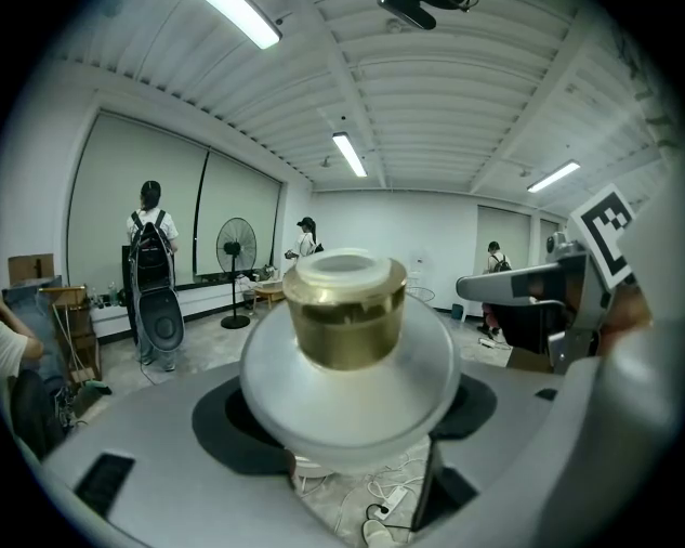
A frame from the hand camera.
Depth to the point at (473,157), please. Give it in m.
1.83 metres
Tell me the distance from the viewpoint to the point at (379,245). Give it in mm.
3637 millimetres
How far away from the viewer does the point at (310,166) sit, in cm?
305 centimetres
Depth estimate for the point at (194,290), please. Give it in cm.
189 centimetres
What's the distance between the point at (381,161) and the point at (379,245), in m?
1.75 metres
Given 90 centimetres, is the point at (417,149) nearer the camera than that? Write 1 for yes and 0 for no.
0
